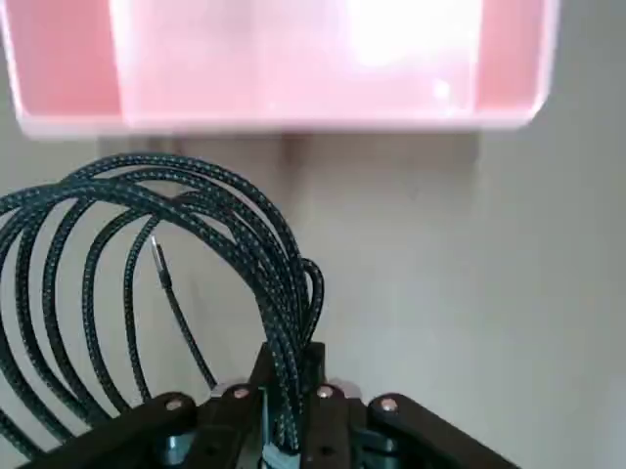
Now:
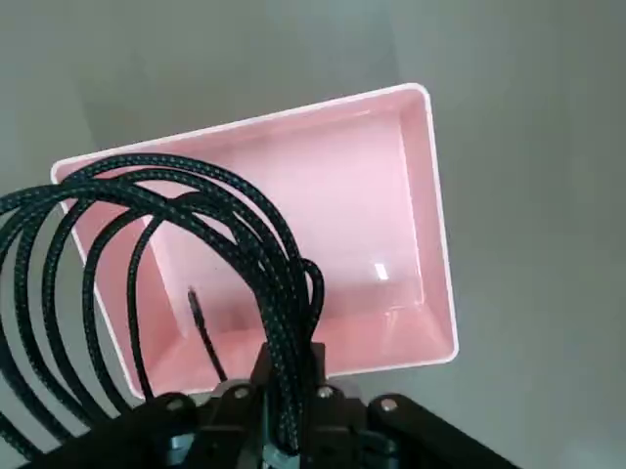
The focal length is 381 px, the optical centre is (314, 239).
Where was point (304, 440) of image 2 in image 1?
on the gripper
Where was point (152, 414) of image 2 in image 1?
on the gripper
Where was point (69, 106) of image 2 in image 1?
out of view
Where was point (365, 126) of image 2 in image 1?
out of view
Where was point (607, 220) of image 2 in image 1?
out of view
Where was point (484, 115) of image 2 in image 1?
out of view
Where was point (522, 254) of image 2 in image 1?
[605, 82]
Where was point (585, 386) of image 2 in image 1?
out of view
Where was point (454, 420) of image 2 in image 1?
[467, 324]
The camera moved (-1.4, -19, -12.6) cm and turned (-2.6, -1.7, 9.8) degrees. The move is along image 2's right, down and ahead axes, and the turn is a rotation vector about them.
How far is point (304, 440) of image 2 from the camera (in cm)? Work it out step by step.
Match in image 1: it moves with the camera, so can't triangulate
Estimated depth ≈ 8.1 cm
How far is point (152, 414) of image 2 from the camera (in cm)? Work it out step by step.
Match in image 1: it moves with the camera, so can't triangulate
Estimated depth ≈ 9.8 cm
